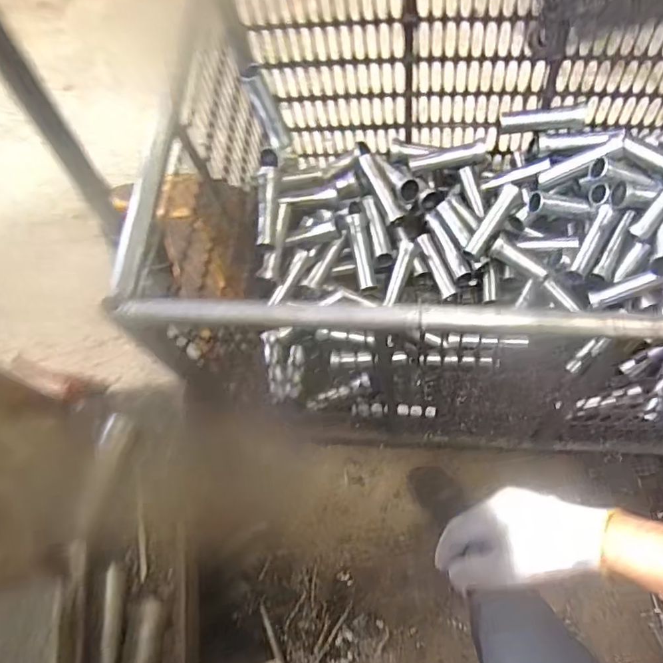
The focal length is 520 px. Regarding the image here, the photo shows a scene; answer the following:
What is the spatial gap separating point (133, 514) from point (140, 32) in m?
1.99

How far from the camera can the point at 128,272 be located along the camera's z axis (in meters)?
0.81

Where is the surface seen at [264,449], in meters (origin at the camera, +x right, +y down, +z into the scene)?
(-0.152, 0.294, 1.244)

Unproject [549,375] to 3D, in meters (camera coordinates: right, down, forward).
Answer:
(0.472, 0.102, 1.076)

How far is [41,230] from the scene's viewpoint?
1814 mm

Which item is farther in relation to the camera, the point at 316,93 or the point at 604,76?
the point at 316,93

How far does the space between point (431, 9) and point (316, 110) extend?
339 mm

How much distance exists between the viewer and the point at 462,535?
0.45 meters

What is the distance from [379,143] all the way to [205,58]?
490 millimetres

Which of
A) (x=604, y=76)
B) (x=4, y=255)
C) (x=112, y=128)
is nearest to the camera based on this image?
(x=604, y=76)

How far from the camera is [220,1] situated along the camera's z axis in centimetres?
113.7

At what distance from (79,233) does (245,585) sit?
124.9cm

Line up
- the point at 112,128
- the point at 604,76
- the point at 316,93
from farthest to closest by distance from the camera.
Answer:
the point at 112,128
the point at 316,93
the point at 604,76

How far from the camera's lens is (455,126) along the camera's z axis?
1.35 metres

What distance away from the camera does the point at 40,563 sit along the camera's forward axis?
68.8 cm

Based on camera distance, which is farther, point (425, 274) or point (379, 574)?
point (425, 274)

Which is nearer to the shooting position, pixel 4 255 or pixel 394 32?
pixel 394 32

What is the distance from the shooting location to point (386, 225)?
1.34 metres

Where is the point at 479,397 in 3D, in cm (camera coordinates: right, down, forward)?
(33.6, 15.7, 113.2)

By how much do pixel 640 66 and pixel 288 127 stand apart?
781 mm

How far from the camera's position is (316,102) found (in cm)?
133.6

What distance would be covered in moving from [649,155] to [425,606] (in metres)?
1.12

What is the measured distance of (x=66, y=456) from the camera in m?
0.79
